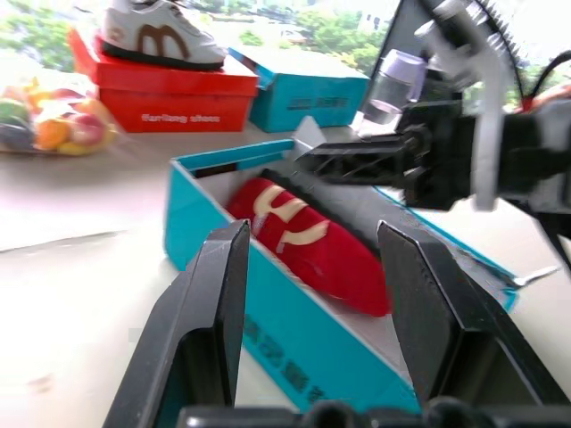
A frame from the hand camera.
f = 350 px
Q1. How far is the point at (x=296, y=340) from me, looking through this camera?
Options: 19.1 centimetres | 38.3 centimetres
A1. 19.1 centimetres

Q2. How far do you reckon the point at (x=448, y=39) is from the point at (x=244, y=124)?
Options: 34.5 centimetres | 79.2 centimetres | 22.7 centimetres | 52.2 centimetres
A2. 34.5 centimetres

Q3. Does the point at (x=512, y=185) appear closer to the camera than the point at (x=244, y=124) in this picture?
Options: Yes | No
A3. Yes

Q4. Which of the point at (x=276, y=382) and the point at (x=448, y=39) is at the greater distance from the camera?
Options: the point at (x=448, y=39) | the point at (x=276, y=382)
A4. the point at (x=276, y=382)

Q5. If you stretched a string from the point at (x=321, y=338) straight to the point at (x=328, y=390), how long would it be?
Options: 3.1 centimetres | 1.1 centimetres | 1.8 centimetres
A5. 3.1 centimetres

